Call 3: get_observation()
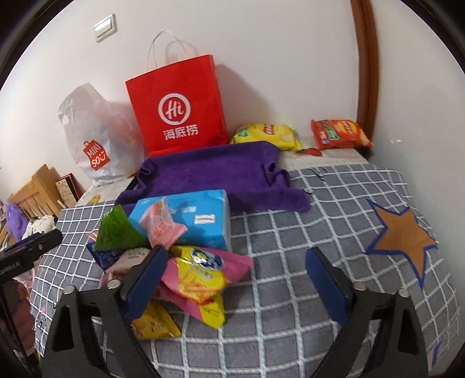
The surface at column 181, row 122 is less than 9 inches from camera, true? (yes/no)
No.
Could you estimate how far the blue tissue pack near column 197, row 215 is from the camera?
8.9 inches.
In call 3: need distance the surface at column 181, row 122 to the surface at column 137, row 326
16.9 inches.
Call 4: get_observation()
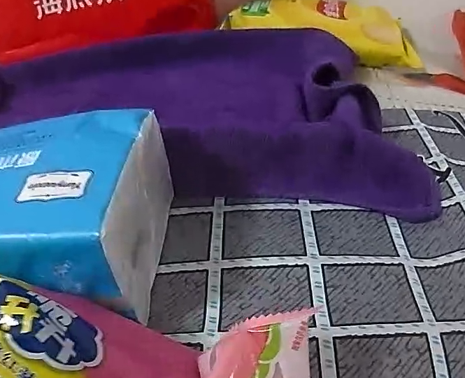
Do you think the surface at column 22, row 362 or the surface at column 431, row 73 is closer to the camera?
The surface at column 22, row 362.
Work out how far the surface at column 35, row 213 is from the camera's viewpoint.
5.3 inches.
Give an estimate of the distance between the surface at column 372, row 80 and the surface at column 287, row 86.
3.6 inches.
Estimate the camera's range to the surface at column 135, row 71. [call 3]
14.9 inches.
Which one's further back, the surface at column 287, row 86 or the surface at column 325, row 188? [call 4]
The surface at column 287, row 86.
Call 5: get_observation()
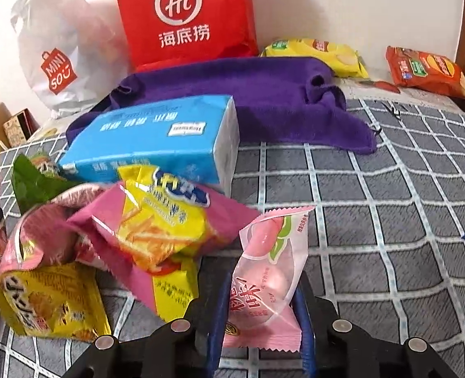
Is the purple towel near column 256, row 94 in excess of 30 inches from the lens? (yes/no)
No.
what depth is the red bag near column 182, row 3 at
13.0 inches.
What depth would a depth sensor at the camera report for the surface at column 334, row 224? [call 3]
9.8 inches.
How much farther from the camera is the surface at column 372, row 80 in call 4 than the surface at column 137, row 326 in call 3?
8.9 inches.
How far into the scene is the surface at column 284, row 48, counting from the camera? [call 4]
14.1 inches.
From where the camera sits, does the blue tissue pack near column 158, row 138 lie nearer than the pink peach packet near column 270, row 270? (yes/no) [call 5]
No.
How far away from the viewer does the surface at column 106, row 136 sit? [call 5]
7.7 inches.
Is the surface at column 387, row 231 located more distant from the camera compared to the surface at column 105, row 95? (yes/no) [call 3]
No.
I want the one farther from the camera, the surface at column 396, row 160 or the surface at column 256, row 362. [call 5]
The surface at column 396, row 160.
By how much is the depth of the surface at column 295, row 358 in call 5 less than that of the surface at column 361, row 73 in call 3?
10.3 inches.
